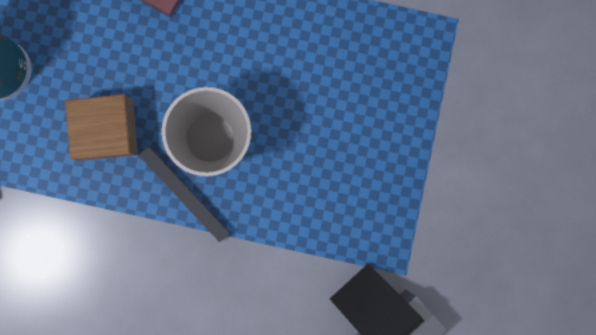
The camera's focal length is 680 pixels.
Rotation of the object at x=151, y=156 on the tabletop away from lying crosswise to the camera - 47°
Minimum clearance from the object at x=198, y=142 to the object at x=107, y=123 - 0.041 m
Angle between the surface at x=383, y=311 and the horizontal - 46°
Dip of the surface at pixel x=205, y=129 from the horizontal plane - 0°
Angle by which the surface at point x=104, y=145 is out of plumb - 90°
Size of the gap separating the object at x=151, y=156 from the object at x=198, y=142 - 0.021 m
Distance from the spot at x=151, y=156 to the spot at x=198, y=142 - 0.050 m
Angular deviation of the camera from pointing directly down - 6°
